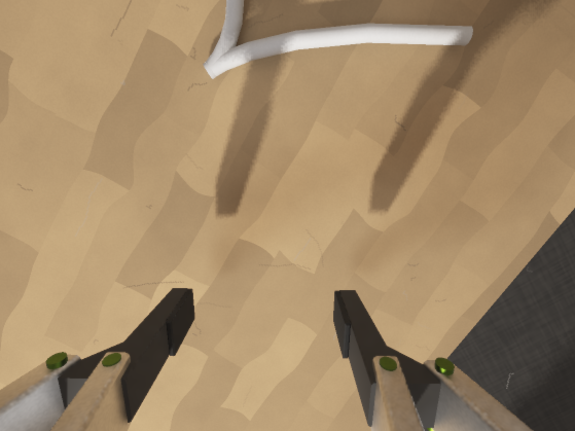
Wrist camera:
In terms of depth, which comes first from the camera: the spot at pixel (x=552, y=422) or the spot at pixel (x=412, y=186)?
The spot at pixel (x=412, y=186) is in front.
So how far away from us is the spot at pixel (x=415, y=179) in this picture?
About 5.2 inches from the camera.
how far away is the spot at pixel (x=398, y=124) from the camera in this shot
It's about 4.9 inches away.
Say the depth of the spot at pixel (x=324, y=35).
It's 4.4 inches away.
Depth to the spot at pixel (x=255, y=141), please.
It's roughly 5.0 inches from the lens.
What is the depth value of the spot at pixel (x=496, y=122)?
Maybe 5.0 inches.
